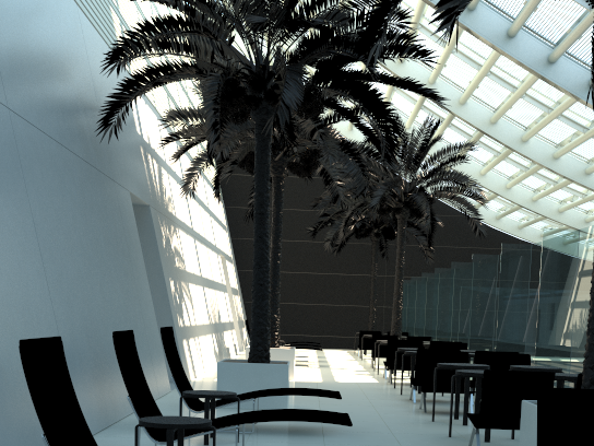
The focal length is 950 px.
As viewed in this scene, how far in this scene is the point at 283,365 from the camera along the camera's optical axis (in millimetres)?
13252

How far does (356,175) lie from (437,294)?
253 inches

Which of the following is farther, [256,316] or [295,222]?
[295,222]

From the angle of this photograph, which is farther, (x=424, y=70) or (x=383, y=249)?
(x=383, y=249)

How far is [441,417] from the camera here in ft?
42.6

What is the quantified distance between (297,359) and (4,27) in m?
19.4

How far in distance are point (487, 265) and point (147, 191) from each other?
6.67 metres

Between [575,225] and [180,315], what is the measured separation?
17542mm

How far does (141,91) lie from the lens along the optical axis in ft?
45.0

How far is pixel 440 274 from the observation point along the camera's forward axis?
24.6m

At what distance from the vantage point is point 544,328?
521 inches

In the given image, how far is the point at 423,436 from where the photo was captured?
10.7 metres

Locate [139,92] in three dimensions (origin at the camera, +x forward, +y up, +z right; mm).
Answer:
(13724, 1700, -2128)

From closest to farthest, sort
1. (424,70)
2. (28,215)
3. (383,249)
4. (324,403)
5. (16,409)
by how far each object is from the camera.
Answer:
(16,409) < (28,215) < (324,403) < (424,70) < (383,249)

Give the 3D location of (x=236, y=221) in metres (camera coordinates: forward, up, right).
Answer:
(38.80, 0.01, -2.39)

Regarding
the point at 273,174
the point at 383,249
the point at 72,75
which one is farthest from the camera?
the point at 383,249

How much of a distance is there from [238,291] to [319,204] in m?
9.80

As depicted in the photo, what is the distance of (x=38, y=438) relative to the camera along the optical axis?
26.4 feet

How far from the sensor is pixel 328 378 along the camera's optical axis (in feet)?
66.3

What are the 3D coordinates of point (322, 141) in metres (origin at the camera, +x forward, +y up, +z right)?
(18.41, 1.45, 0.48)

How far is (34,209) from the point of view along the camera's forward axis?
978 cm

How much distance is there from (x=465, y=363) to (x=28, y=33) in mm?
6655

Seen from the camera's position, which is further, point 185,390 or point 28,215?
point 185,390
